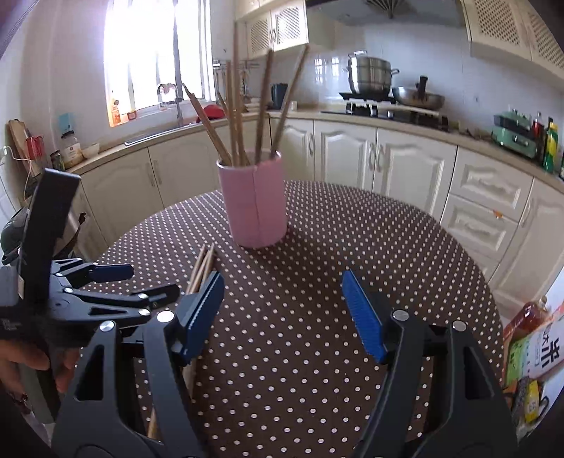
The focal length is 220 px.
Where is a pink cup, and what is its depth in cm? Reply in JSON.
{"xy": [253, 190], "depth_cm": 23.6}
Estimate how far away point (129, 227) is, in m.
1.008
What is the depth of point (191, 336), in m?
0.068
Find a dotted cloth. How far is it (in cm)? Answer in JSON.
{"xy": [288, 381], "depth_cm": 13.0}
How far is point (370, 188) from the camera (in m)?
1.086
